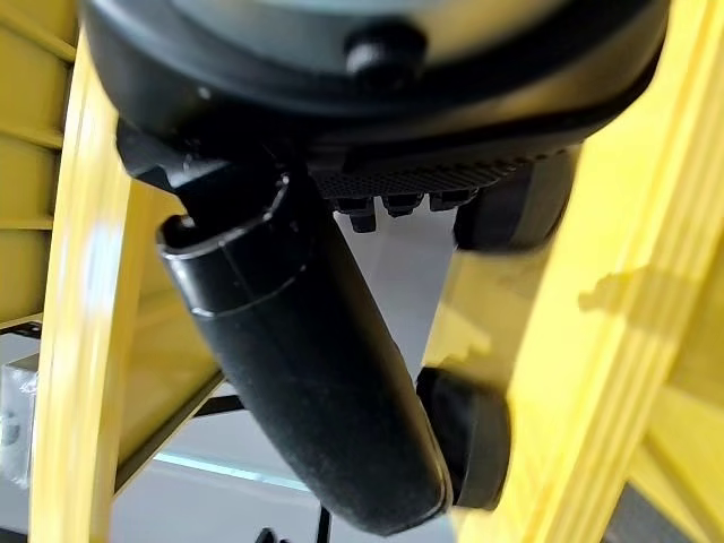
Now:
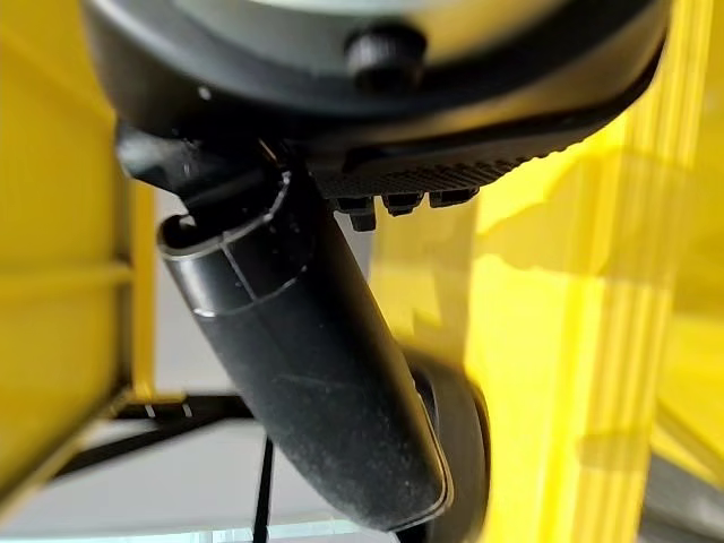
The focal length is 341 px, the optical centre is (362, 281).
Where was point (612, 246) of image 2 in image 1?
[600, 398]
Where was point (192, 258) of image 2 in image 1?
on the gripper
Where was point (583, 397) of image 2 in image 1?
[563, 480]
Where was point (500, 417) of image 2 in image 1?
[514, 473]
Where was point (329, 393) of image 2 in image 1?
on the gripper
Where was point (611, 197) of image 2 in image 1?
[606, 369]
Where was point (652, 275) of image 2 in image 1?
[623, 421]
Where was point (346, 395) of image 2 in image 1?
on the gripper
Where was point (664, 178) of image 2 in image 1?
[644, 366]
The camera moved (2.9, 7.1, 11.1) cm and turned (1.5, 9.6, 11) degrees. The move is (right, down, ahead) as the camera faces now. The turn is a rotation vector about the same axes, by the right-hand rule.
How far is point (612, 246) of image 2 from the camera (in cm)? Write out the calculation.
In image 1: (600, 398)
Lens distortion: small
Without the rotation = (600, 398) rotated by (-1.5, -9.6, -11) degrees = (541, 358)
Disparity in y = 358 - 246 = 112 px
Pixels from centre = 358 - 281 = 77 px
Depth = (focal length * move down - pixels from centre * move ahead) / disparity = (341 * 7.1 - 77 * 11.1) / 112 = (2421.1 - 854.7) / 112 = 1566.4 / 112 = 14.0 cm
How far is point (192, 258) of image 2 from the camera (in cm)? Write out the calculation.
In image 1: it moves with the camera, so can't triangulate
Estimated depth: about 5.4 cm
